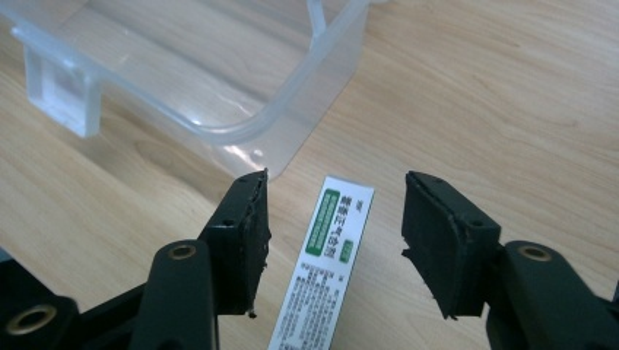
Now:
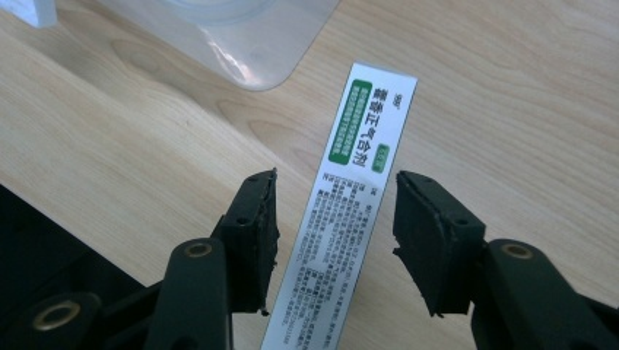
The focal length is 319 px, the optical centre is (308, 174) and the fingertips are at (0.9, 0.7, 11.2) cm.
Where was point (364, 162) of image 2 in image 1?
[333, 254]
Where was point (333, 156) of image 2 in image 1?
[309, 249]
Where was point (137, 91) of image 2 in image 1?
[152, 183]
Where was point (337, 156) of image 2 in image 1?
[312, 249]
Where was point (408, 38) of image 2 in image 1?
[379, 144]
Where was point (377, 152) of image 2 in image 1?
[343, 246]
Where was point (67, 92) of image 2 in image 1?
[93, 183]
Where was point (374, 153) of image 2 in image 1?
[341, 247]
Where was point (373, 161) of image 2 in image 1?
[340, 253]
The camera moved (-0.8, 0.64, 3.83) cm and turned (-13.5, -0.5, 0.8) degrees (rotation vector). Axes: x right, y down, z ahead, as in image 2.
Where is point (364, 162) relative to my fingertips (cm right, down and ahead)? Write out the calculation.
In image 1: (333, 254)
Lens distortion: small
Corrected for the turn = (333, 254) rotated by (13.5, 0.5, -0.8) degrees = (336, 177)
Parallax in x = 336 - 364 = -28 px
Pixels from centre = 336 - 308 = 28 px
Depth = (focal length · move right - pixels from centre · move ahead) / parallax = (319 · (-0.8) - 28 · 3.83) / (-28) = (-255.2 - 107.24) / (-28) = -362.44 / (-28) = 12.9 cm
Right of the camera = (x - centre x) · depth / focal length = (364 - 308) · 12.9 / 319 = 2.3 cm
Down from the camera = (y - centre y) · depth / focal length = (162 - 174) · 12.9 / 319 = -0.5 cm
From the fingertips = (right, down, depth) - fingertips = (2.3, -0.5, 12.9) - (0.9, 0.7, 11.2) = (1.4, -1.2, 1.7) cm
Between the fingers? no
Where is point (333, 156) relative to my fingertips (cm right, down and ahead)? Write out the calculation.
In image 1: (309, 249)
Lens distortion: small
Corrected for the turn = (309, 249) rotated by (13.5, 0.5, -0.8) degrees = (312, 172)
Parallax in x = 312 - 333 = -21 px
Pixels from centre = 312 - 308 = 4 px
Depth = (focal length · move right - pixels from centre · move ahead) / parallax = (319 · (-0.8) - 4 · 3.83) / (-21) = (-255.2 - 15.32) / (-21) = -270.52 / (-21) = 12.9 cm
Right of the camera = (x - centre x) · depth / focal length = (333 - 308) · 12.9 / 319 = 1.0 cm
Down from the camera = (y - centre y) · depth / focal length = (156 - 174) · 12.9 / 319 = -0.7 cm
From the fingertips = (right, down, depth) - fingertips = (1.0, -0.7, 12.9) - (0.9, 0.7, 11.2) = (0.1, -1.4, 1.7) cm
Between the fingers? no
